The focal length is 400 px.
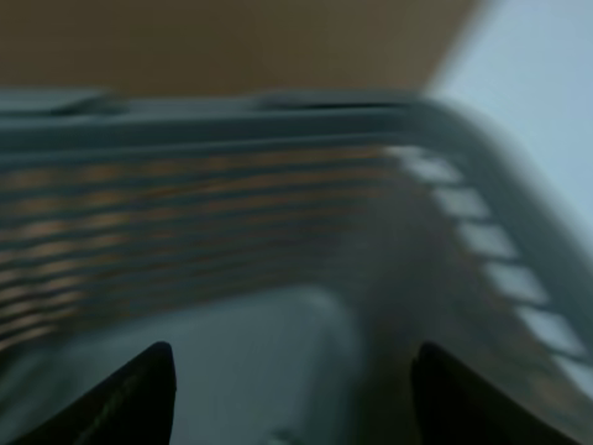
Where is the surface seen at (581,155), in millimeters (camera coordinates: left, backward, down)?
(-319, -450, -76)

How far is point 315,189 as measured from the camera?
0.34 meters

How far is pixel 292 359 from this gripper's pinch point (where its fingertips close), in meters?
0.34

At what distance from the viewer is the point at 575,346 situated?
9.60 inches

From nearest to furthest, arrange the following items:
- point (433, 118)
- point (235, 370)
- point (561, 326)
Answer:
point (561, 326) < point (433, 118) < point (235, 370)

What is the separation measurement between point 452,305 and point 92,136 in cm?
28.2

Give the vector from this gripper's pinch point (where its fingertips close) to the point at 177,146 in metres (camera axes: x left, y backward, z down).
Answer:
(0.071, -0.152, -0.081)

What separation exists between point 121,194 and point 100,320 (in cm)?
16.5

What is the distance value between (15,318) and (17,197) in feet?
0.46

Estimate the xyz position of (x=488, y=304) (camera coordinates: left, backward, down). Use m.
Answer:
(-0.140, -0.293, 0.060)

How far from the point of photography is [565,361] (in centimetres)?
24.9

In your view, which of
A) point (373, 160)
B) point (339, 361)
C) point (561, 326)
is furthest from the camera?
point (339, 361)

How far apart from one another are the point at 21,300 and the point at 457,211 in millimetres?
339

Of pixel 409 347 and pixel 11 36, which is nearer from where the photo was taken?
pixel 11 36

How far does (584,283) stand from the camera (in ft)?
0.79

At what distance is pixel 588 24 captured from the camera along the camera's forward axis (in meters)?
0.41

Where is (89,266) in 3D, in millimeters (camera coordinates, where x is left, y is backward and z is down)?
(156, -299, 33)

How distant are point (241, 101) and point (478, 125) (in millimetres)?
179

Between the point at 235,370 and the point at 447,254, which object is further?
the point at 235,370

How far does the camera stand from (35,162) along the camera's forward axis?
8.51 inches

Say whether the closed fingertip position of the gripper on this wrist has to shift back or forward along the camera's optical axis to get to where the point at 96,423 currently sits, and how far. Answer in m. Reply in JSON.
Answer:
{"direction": "back", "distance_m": 0.031}

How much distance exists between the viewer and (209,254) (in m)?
0.35

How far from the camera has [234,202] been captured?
30.9cm

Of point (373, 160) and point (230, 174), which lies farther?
point (373, 160)

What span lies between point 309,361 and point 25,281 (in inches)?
10.62

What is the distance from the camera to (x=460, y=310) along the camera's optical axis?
12.40 inches

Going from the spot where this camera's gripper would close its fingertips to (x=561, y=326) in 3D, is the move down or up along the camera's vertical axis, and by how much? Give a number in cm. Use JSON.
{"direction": "down", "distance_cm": 3.1}
